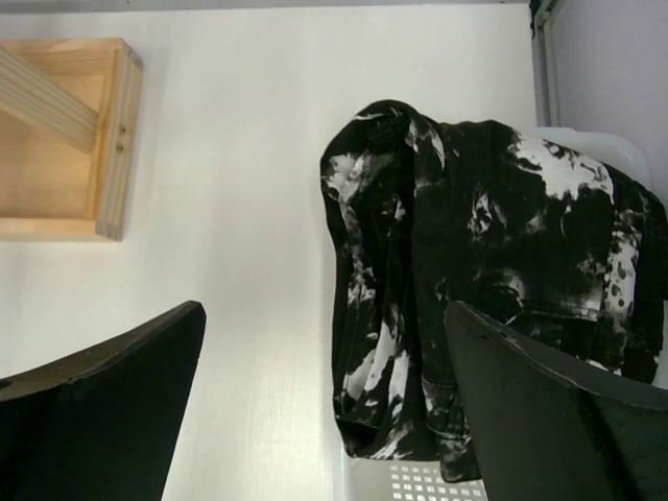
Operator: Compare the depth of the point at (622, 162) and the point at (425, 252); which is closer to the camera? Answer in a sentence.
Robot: Comparing the point at (622, 162) and the point at (425, 252), the smaller distance from the camera belongs to the point at (425, 252).
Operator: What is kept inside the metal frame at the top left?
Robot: The frame at the top left is made of light wood, not metal.
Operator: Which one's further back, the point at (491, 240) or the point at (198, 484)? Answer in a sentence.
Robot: Comparing how far the point at (491, 240) and the point at (198, 484) are from the camera, the farther is the point at (198, 484).
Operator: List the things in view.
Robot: Patterned garment, plastic basket, wooden object, white surface, gripper fingers
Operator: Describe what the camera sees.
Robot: The camera looks down on a white surface, with two dark gripper fingers reaching in from the bottom corners. A black and white patterned piece of clothing lies bunched over a pale plastic basket on the right. Part of a light wooden object shows at the top left.
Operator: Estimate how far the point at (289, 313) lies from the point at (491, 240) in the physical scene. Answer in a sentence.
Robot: Going straight from the point at (491, 240) to the point at (289, 313) covers 233mm.
